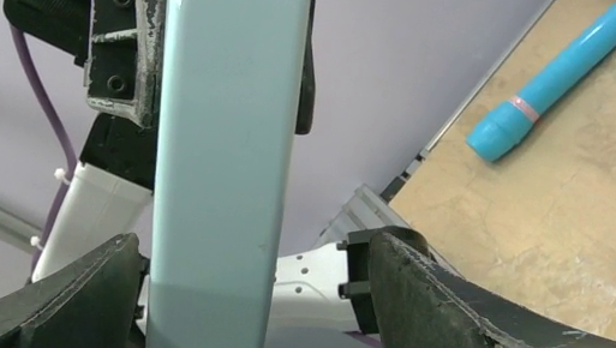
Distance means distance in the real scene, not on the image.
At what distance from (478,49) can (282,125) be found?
2.208 ft

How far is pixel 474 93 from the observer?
28.62 inches

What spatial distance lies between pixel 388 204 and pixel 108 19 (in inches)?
22.25

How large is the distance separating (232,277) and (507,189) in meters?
0.507

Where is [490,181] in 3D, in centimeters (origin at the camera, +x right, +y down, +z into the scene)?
(19.7, 0.9, 59.1)

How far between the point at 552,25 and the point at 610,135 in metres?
0.196

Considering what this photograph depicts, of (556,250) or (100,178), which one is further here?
(556,250)

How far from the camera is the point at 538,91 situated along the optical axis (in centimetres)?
56.5

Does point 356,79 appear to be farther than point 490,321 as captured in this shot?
Yes

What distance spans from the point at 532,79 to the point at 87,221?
466 millimetres

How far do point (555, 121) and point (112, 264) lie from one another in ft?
1.801

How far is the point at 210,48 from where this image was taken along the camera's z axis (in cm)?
10.4

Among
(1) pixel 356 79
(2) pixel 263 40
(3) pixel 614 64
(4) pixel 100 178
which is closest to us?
(2) pixel 263 40

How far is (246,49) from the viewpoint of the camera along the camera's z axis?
105 millimetres

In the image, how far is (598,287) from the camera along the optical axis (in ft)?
1.452

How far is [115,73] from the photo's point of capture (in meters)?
0.179

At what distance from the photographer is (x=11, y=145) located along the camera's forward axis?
589 mm

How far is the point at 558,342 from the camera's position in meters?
0.075

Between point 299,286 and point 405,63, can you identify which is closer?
point 299,286

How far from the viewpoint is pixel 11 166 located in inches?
23.58

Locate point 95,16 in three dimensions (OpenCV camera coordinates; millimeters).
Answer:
(-74, -55, 176)

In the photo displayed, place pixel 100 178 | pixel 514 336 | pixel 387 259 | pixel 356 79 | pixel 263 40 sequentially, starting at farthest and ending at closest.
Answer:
pixel 356 79
pixel 100 178
pixel 387 259
pixel 263 40
pixel 514 336

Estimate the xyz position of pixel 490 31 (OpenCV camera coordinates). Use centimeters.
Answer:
(23.8, -18.7, 71.6)
